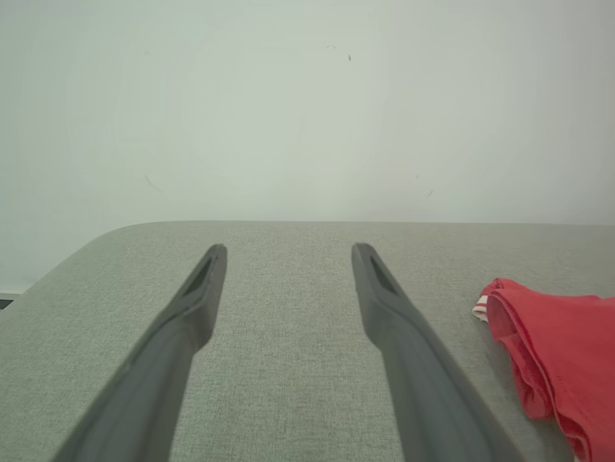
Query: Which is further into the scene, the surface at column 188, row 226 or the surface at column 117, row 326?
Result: The surface at column 188, row 226.
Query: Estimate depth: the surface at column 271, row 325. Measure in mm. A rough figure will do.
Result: 279 millimetres.
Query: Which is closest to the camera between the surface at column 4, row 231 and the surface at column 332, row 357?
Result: The surface at column 332, row 357.
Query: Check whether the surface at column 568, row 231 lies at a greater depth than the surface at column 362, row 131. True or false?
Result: False.
